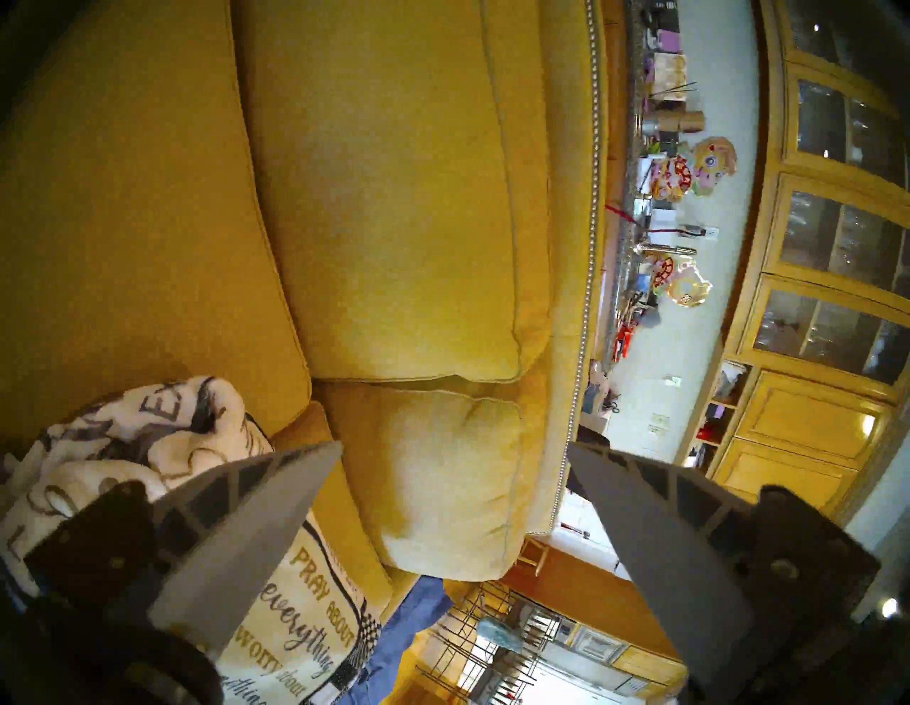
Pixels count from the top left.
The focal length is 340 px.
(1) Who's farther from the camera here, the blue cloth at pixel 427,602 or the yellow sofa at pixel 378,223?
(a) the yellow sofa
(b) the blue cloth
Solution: b
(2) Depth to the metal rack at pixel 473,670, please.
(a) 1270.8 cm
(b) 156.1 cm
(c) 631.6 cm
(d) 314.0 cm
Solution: d
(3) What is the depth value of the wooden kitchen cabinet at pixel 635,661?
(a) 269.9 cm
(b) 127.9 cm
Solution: a
